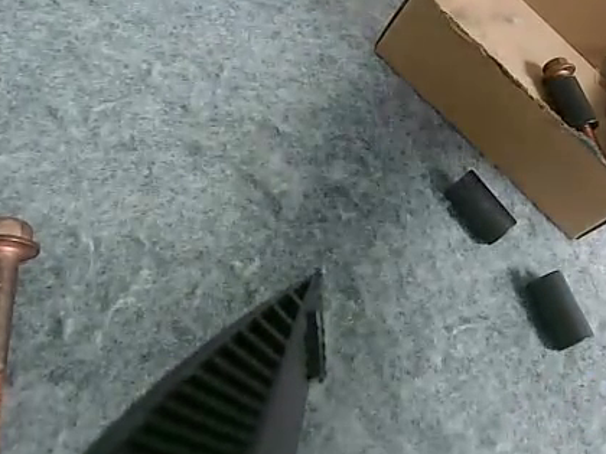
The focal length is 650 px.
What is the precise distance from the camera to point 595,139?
374mm

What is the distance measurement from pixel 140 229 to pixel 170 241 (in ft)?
0.04

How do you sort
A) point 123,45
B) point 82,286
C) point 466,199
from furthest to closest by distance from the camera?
point 466,199 → point 123,45 → point 82,286

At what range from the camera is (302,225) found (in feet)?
0.89

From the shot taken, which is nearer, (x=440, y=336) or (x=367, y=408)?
(x=367, y=408)

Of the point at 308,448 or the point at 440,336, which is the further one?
the point at 440,336

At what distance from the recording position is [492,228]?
29.8 centimetres

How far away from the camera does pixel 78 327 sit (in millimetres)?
218

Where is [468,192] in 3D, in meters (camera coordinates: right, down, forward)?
(0.077, -0.016, 0.300)

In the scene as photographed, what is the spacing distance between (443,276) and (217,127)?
0.386ft

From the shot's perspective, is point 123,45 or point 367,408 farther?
point 123,45

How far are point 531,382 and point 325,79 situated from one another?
0.556ft

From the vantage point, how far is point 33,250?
0.710 feet

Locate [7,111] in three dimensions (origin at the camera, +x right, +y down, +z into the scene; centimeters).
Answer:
(-10.5, -4.2, 24.5)

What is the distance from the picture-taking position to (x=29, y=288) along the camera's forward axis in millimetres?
219

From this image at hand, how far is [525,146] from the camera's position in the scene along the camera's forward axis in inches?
12.40

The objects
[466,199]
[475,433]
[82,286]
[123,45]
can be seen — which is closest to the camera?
[82,286]

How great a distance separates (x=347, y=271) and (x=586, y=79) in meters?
0.25

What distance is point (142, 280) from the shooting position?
23.4 centimetres

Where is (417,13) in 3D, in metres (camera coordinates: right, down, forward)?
(0.055, -0.104, 0.309)

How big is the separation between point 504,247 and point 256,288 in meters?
0.13

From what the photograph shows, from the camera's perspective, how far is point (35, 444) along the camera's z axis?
0.652 ft

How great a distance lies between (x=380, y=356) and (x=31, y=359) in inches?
4.78
